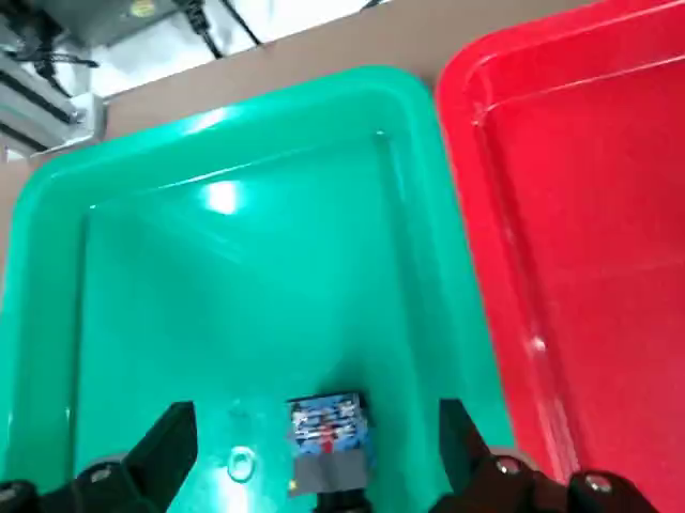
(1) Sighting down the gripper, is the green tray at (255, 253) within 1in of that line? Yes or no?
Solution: No.
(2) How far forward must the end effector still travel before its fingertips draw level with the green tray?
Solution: 3.6in more.
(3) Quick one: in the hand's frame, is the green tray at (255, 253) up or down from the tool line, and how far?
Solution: The gripper should go 1.9in up.
